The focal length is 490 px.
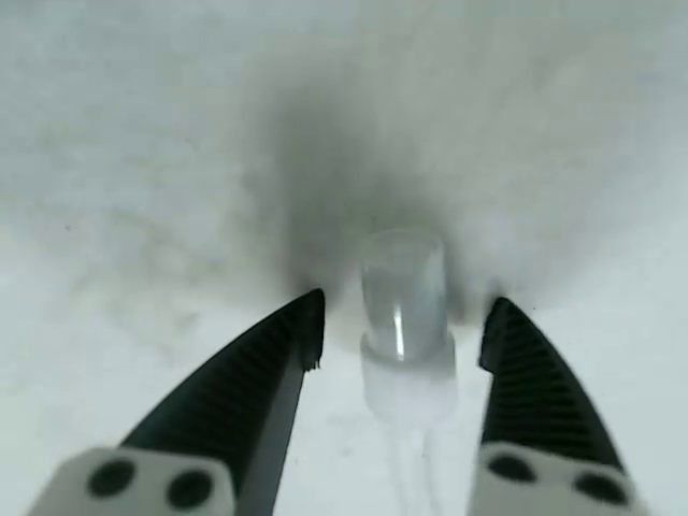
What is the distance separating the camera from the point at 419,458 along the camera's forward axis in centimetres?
20.3

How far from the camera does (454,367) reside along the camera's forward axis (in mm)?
156

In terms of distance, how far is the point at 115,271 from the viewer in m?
0.150

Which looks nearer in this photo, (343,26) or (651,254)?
(343,26)

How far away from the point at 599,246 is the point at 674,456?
13.0 cm

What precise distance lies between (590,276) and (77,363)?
0.175 m

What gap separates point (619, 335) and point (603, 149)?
0.242ft

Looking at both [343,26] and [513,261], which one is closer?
[343,26]

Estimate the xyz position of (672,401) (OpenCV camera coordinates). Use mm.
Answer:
(137, 62, 199)

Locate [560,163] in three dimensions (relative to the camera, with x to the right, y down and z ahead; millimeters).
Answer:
(66, -26, 146)

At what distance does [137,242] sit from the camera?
146 mm

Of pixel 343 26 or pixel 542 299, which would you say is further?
pixel 542 299

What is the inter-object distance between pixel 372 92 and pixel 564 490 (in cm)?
10.3

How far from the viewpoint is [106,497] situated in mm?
70

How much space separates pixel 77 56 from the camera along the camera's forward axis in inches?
4.79

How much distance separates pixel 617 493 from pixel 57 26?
147 mm

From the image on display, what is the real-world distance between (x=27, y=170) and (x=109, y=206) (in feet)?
0.073

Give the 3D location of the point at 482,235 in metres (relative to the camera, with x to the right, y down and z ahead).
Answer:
(0.046, -0.005, 0.155)

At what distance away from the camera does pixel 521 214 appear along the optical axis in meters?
0.153

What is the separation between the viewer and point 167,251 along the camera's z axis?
0.148 metres

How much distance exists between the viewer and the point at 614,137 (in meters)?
0.143
